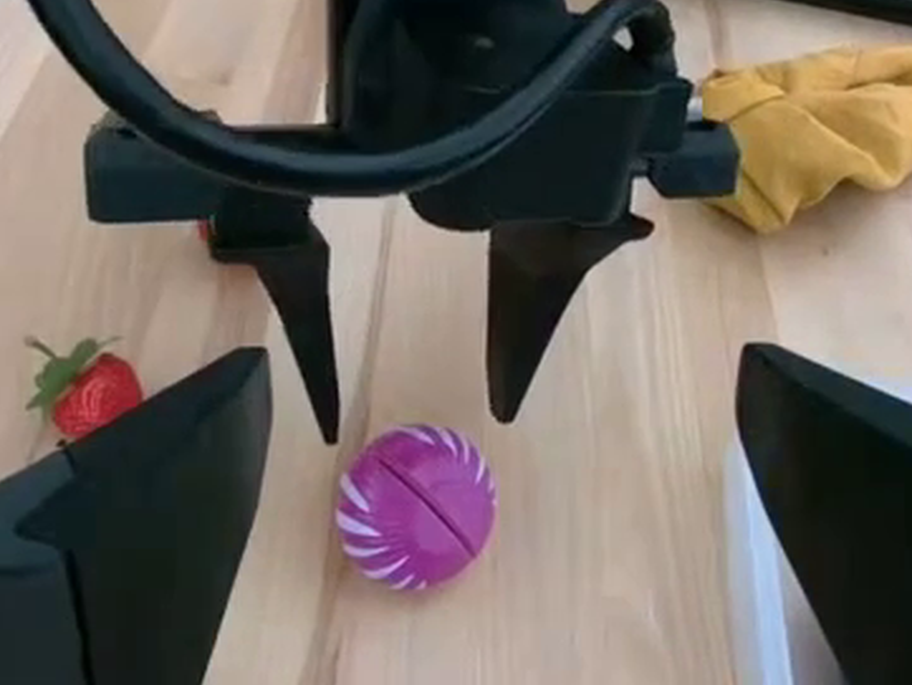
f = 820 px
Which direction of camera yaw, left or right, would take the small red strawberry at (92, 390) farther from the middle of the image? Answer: right
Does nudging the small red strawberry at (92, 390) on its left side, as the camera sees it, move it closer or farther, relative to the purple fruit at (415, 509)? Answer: closer
